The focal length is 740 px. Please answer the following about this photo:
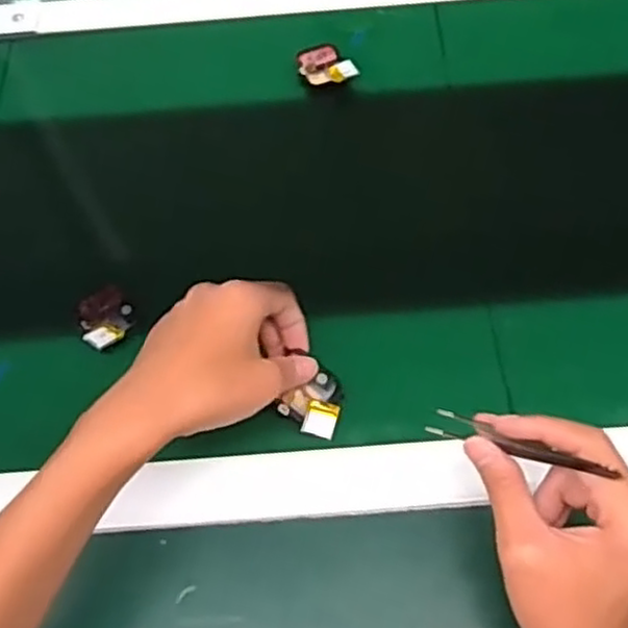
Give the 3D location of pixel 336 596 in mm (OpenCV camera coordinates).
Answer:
(14, 163, 429)

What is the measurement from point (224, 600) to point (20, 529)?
139mm

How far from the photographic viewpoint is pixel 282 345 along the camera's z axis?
473 millimetres

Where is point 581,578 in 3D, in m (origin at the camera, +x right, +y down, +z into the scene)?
(0.124, 0.123, 0.340)

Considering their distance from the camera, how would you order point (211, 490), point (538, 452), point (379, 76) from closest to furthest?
point (538, 452)
point (211, 490)
point (379, 76)

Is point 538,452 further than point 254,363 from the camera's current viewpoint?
No

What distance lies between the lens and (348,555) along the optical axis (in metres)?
0.439

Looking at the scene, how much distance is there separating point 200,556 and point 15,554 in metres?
0.128

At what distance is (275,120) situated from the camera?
0.637 metres

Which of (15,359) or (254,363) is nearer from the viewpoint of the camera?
(254,363)

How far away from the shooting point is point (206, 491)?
1.557 feet

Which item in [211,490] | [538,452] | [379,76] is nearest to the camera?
[538,452]

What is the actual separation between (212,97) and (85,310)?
232mm

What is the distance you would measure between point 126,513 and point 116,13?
0.449 meters

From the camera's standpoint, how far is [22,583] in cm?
33.6

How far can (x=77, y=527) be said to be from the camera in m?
0.354

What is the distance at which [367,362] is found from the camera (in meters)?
0.516

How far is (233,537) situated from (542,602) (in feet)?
0.596

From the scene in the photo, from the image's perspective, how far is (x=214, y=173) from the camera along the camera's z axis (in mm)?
667

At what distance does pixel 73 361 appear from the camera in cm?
50.0

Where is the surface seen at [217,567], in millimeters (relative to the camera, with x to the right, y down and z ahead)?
(-56, 148, 435)

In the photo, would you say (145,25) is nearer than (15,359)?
No

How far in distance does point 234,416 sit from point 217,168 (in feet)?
1.072
